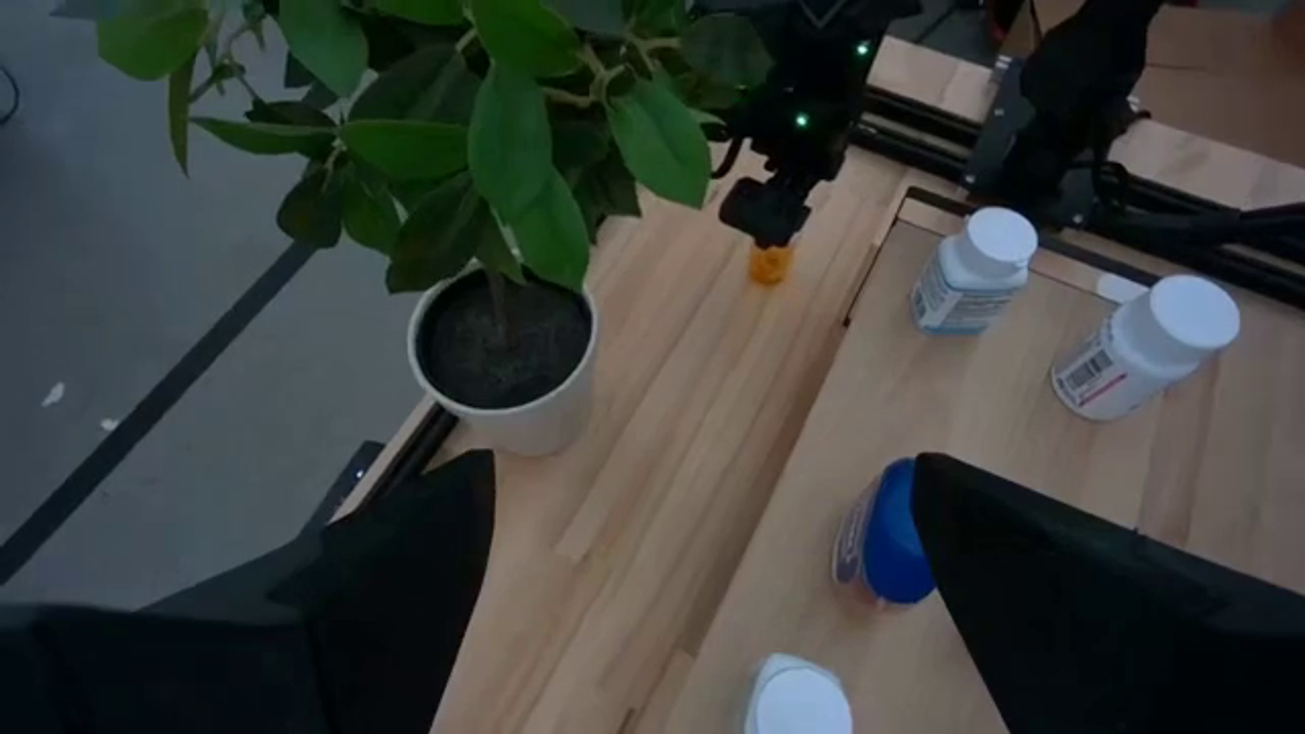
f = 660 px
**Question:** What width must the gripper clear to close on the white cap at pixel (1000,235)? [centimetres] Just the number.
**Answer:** 3.9

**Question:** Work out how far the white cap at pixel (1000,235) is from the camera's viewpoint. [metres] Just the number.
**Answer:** 0.373

